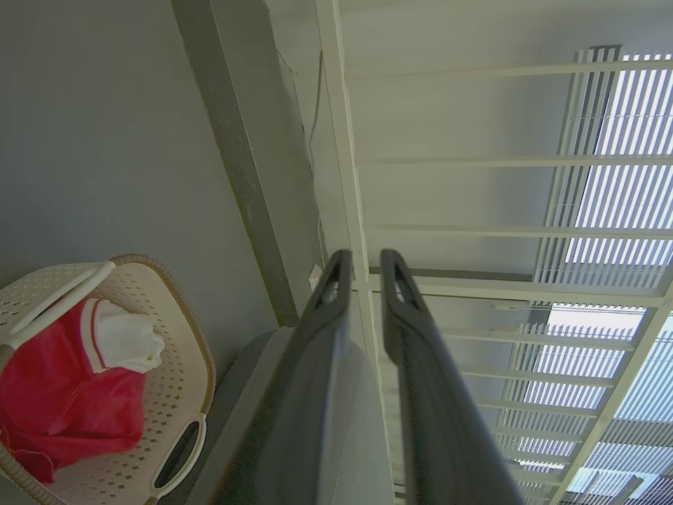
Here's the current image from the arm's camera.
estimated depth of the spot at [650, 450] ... 1.41 metres
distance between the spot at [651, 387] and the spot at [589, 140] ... 1.07 metres
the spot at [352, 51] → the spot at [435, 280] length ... 0.66 metres
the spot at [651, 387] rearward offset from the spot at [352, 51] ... 0.38 metres
